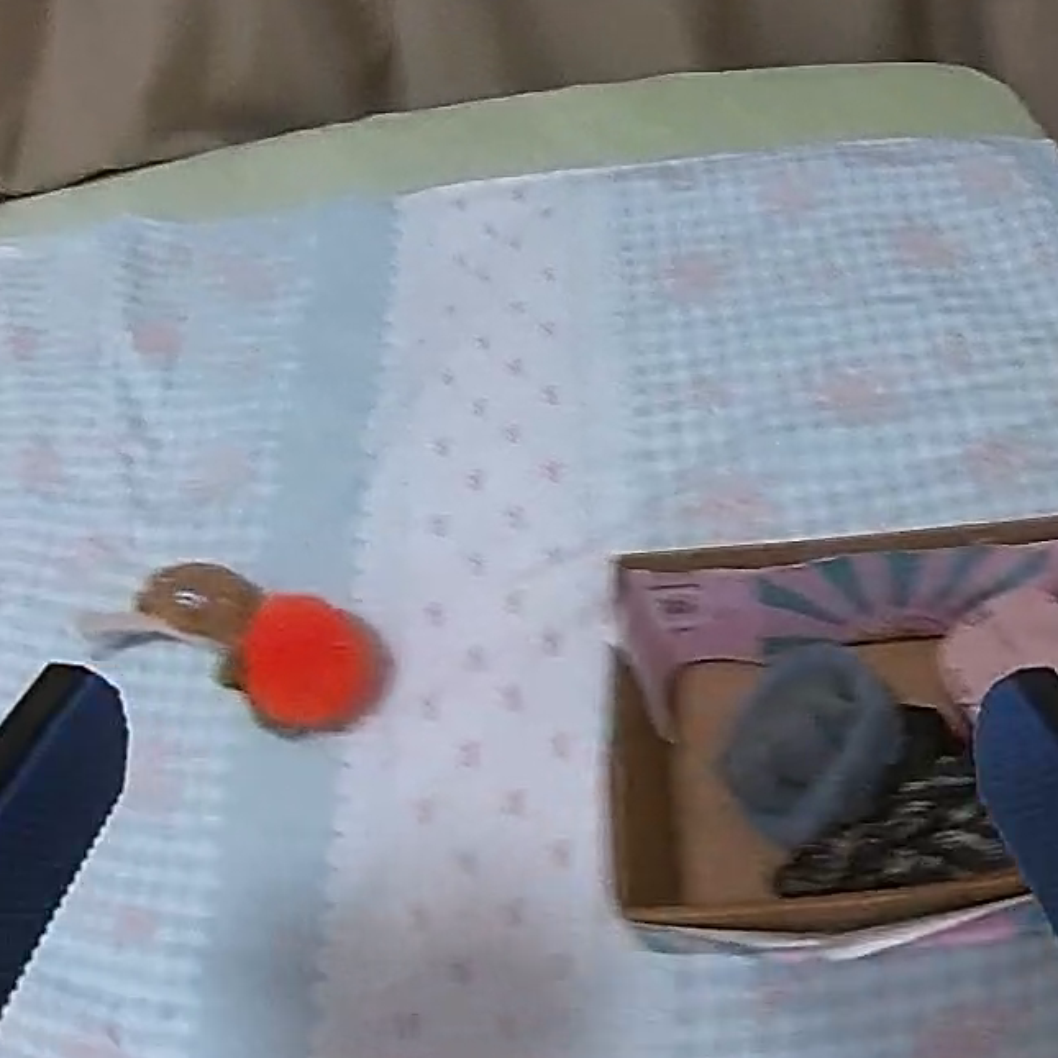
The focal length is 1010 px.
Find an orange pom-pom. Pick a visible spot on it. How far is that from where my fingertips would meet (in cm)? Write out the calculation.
Where the fingertips would meet: pixel (554, 662), depth ≈ 12.9 cm
Orange pom-pom: pixel (310, 658), depth ≈ 51.2 cm
Forward = object depth - fingertip depth = 51.2 - 12.9 = 38.3 cm
Right of the fingertips ≈ -12.6 cm
Down from the fingertips ≈ 10.9 cm
Straight-line distance = √(forward² + right² + down²) = √(38.3² + (-12.6)² + 10.9²) = 41.8 cm
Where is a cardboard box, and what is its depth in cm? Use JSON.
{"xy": [693, 873], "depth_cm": 43.3}
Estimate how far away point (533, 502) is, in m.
0.600
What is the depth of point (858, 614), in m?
0.472
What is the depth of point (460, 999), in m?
0.414
